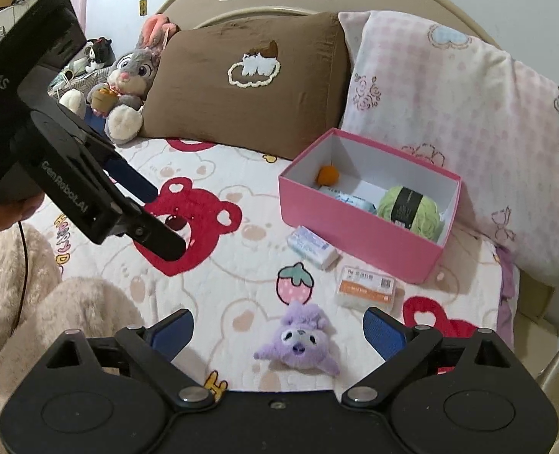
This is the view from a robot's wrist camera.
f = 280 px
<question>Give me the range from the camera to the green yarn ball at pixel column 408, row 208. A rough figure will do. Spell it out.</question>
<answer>four hundred sixty-seven millimetres</answer>
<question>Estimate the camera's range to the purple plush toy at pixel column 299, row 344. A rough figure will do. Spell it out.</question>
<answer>three hundred forty-one millimetres</answer>
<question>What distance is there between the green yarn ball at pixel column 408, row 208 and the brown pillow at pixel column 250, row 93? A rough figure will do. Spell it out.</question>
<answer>four hundred thirty-three millimetres</answer>
